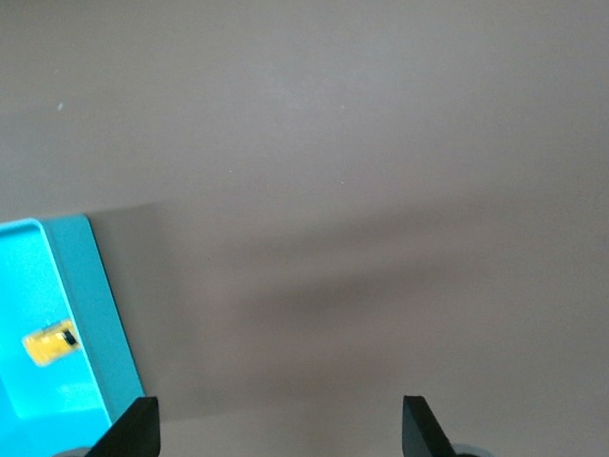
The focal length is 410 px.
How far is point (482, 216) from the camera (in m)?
0.528
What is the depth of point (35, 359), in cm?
59.2
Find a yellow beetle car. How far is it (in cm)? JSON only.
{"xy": [52, 342], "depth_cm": 58.5}
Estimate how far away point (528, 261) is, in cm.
53.7
